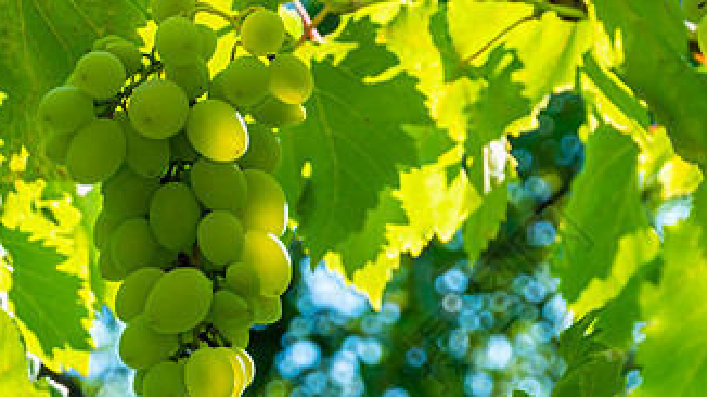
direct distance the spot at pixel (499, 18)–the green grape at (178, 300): 303mm.
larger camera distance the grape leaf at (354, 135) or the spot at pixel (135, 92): The grape leaf at (354, 135).
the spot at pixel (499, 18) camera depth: 794mm.
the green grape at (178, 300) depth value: 545mm.
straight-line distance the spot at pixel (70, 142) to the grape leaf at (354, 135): 155mm.
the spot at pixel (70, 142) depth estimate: 578mm.
